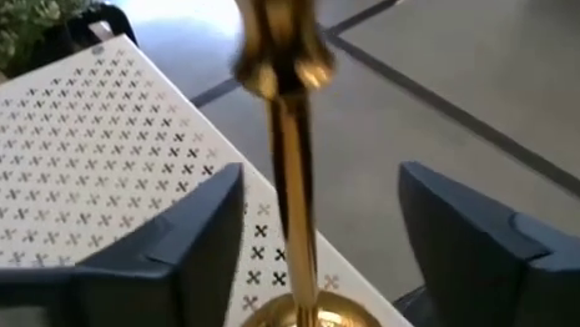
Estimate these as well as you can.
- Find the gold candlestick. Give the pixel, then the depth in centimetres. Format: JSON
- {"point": [285, 106], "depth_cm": 6.3}
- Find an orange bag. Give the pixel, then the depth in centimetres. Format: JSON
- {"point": null, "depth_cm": null}
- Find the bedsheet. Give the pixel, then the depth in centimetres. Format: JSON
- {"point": null, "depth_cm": null}
